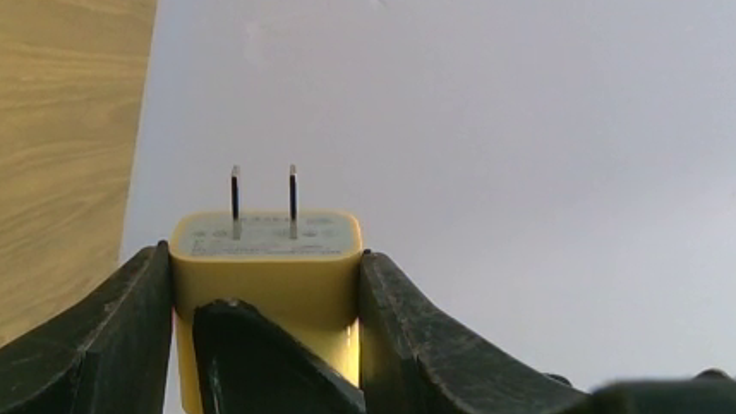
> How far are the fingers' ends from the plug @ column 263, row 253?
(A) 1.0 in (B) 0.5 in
B
